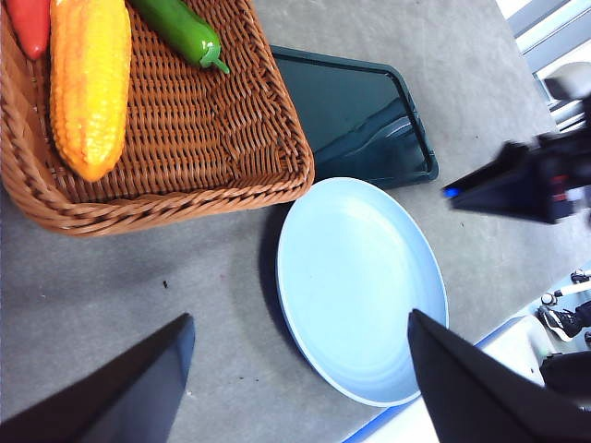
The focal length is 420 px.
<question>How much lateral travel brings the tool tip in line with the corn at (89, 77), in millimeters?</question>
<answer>Centering the tool tip on the corn at (89, 77) calls for a sideways translation of 123 mm left.</answer>
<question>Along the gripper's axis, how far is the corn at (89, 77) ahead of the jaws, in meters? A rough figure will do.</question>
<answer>The corn at (89, 77) lies ahead of the gripper tips, along the gripper axis, by 0.15 m.</answer>
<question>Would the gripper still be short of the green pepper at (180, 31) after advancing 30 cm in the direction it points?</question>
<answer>No.</answer>
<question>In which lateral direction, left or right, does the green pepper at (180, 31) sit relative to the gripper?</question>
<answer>Aligning the TCP with the green pepper at (180, 31) requires a shift to the left.</answer>
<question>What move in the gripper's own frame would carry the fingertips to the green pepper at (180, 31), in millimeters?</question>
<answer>Using the gripper's own axes, the move from the fingertips to the green pepper at (180, 31) is 93 mm left, 94 mm up and 245 mm forward.</answer>
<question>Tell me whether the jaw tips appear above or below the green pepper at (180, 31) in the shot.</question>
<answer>The jaw tips appear below the green pepper at (180, 31) in the shot.</answer>
